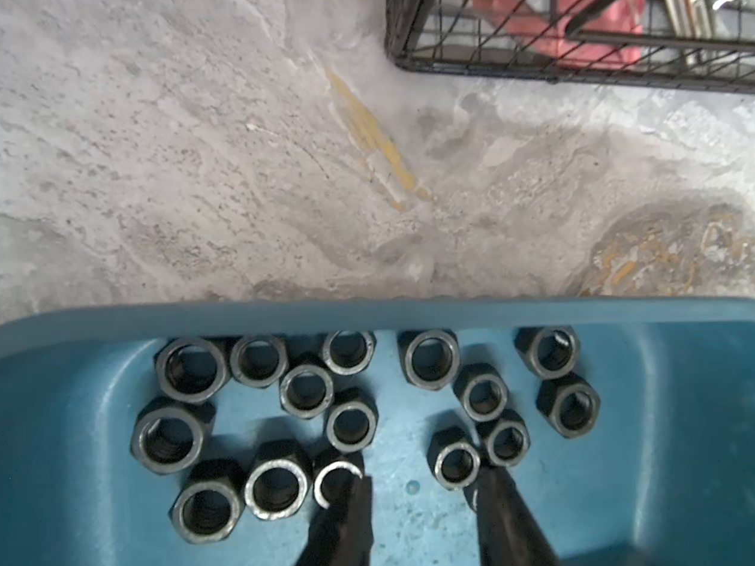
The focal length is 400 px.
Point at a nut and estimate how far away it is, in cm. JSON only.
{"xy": [568, 400], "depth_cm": 16.3}
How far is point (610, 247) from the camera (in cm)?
16.7
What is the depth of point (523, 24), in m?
0.137
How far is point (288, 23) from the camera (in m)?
0.133
